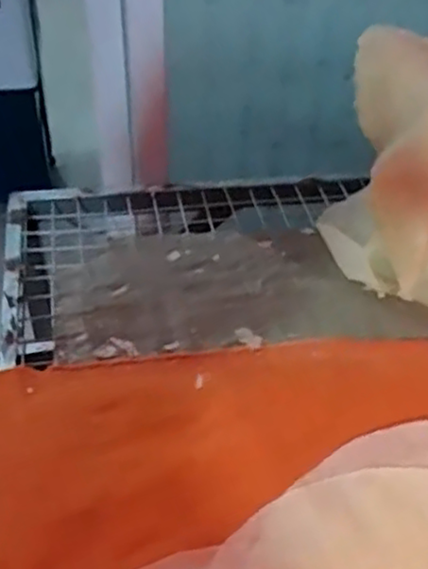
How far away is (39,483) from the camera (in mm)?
627

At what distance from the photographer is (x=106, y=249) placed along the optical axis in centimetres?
93.5

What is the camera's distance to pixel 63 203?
1027 mm

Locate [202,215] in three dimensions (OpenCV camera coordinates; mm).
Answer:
(-16, -102, 1079)

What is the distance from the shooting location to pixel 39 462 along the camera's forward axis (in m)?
0.648

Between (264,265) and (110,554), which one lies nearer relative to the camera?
(110,554)

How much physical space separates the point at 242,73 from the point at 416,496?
30.65 inches

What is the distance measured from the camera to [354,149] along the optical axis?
4.165 feet

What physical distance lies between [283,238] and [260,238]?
0.106ft

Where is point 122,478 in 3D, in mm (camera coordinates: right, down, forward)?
(-82, 175, 623)

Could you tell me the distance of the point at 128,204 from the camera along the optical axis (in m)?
1.034

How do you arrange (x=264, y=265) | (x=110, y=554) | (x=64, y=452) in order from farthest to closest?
(x=264, y=265)
(x=64, y=452)
(x=110, y=554)

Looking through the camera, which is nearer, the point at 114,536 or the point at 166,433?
the point at 114,536

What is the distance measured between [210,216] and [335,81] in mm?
357

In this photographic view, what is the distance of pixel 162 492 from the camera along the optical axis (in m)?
0.615

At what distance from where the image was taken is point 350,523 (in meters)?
0.583

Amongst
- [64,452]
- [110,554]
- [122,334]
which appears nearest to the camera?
[110,554]

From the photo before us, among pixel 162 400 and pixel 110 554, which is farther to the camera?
pixel 162 400

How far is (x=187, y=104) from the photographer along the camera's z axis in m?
1.181

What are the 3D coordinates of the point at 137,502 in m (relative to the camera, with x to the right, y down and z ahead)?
(-0.067, 0.192, 0.608)

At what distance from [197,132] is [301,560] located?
0.815 m

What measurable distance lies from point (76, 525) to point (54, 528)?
0.70 inches

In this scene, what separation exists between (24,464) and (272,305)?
34.5 cm
